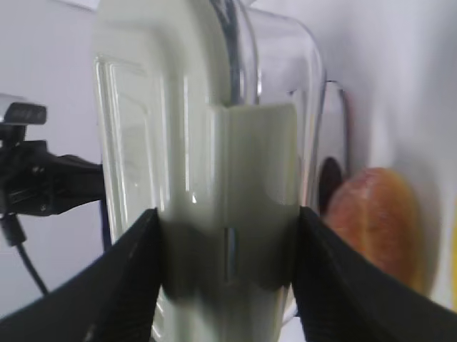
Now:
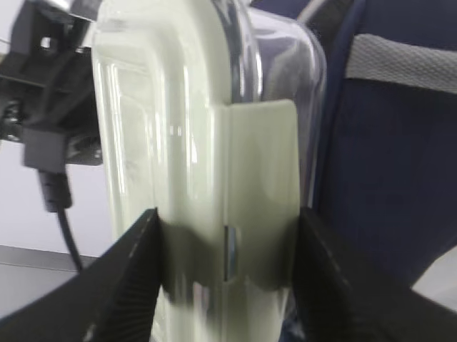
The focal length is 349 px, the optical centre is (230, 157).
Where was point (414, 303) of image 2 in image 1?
on the gripper
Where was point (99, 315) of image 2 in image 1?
on the gripper
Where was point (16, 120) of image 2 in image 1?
out of view
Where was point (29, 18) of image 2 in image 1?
out of view
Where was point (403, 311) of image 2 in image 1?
on the gripper
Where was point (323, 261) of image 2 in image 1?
on the gripper
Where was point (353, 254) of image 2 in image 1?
on the gripper
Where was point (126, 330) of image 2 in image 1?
on the gripper
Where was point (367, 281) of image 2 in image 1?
on the gripper
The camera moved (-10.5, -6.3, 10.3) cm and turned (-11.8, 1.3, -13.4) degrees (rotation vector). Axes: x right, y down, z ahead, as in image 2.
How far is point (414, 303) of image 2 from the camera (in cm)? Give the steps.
Match in image 1: it moves with the camera, so can't triangulate
Depth by eye ≈ 6.7 cm
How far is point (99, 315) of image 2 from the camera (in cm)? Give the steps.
Match in image 1: it moves with the camera, so can't triangulate
Depth by eye ≈ 6.3 cm
